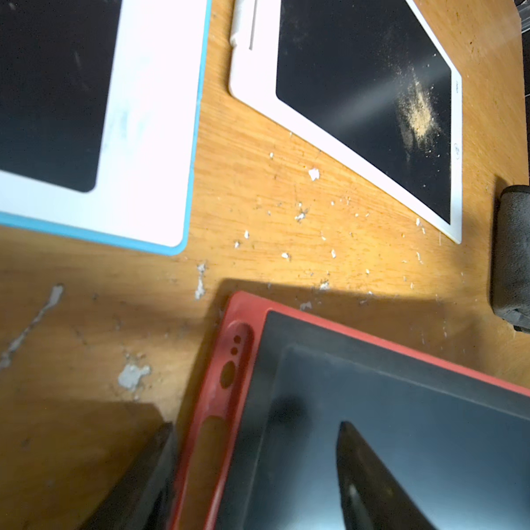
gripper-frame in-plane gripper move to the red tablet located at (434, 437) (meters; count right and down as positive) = +0.081, +0.033
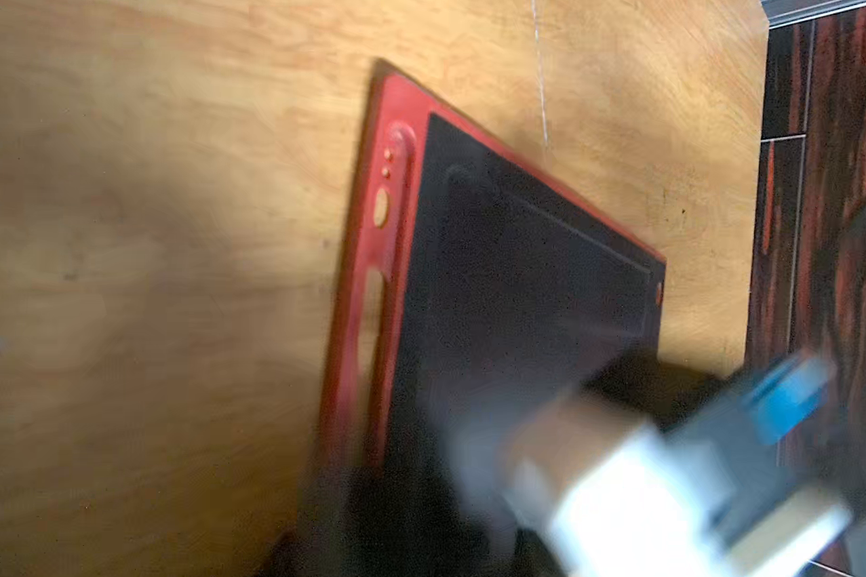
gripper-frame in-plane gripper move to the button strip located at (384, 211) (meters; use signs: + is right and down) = -0.003, -0.055
